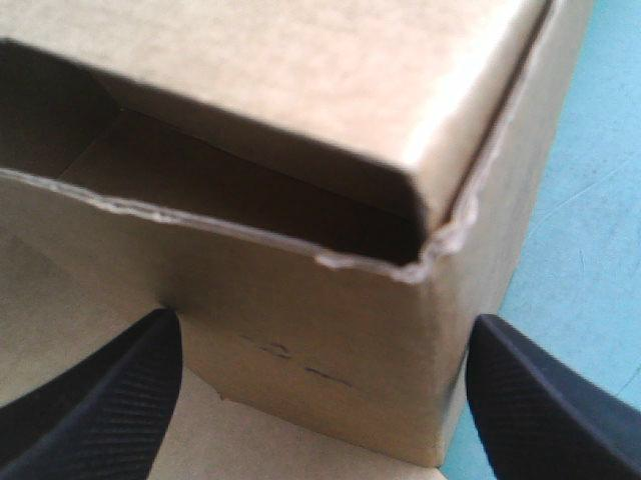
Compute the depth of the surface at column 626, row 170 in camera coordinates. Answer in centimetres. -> Roughly 25.9 cm.
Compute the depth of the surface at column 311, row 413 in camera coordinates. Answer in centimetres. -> Roughly 17.5 cm.
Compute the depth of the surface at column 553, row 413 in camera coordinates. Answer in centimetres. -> Roughly 8.2 cm.
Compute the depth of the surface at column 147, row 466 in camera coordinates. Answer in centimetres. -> Roughly 10.4 cm.
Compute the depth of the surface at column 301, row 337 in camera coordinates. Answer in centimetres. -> Roughly 10.0 cm.
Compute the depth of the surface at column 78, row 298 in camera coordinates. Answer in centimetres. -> Roughly 27.0 cm.
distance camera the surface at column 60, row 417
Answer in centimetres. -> Roughly 7.3 cm.
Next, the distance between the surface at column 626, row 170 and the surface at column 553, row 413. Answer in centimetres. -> Roughly 22.1 cm.
